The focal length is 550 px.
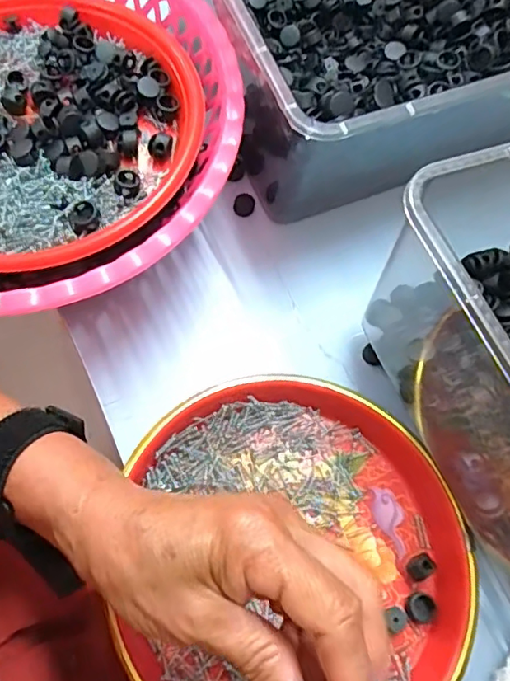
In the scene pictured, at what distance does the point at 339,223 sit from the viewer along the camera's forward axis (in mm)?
469

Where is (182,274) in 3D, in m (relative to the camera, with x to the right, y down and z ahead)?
(-0.063, -0.054, 0.431)

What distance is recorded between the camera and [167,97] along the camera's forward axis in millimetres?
383

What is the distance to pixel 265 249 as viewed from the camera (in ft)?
1.494

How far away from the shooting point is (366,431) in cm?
39.8

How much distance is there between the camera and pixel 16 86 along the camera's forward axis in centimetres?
37.7

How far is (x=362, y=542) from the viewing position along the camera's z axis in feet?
1.227

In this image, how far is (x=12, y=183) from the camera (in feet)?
1.119

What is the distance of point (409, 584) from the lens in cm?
36.6

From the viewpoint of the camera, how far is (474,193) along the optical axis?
467mm

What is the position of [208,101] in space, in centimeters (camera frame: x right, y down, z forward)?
(-3.8, -17.4, 39.1)

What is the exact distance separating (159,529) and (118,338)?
0.745 feet

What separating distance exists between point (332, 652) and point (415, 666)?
190 mm

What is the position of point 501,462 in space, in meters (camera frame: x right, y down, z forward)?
(0.162, 0.082, 0.402)

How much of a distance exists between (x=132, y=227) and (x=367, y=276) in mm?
204
